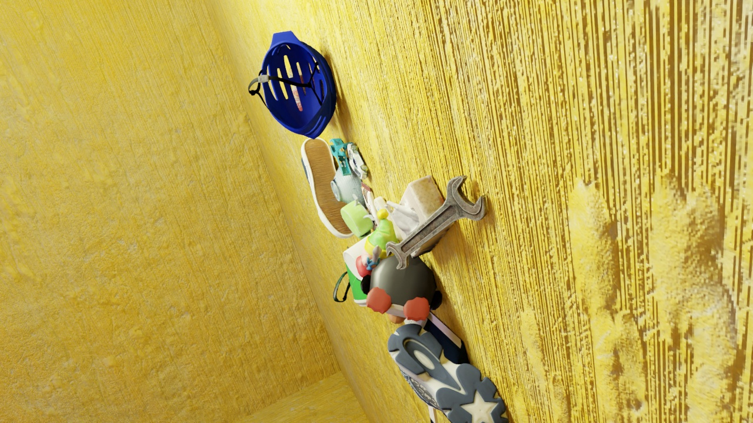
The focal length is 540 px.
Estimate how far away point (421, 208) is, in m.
0.89
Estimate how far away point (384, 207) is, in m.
1.15
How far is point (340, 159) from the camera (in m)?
1.28
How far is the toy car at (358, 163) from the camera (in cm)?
120.0
